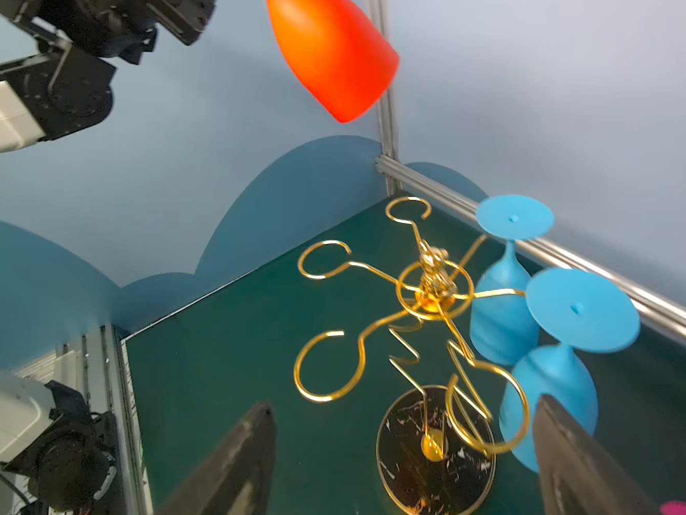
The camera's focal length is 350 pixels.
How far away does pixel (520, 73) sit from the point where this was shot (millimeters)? 530 millimeters
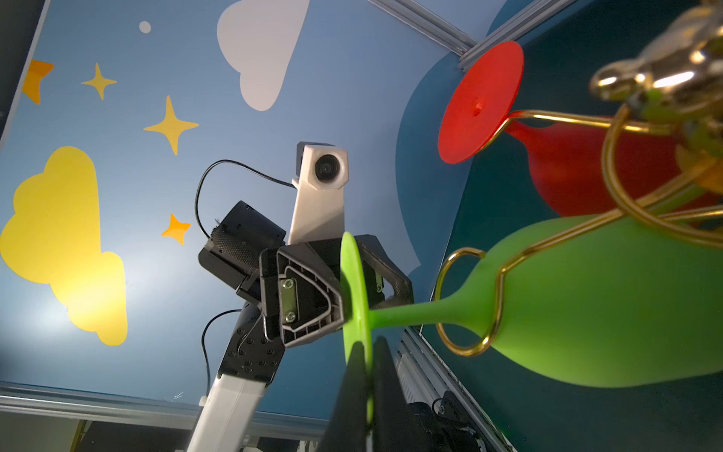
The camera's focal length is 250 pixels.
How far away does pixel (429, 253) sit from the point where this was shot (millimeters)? 724 millimeters
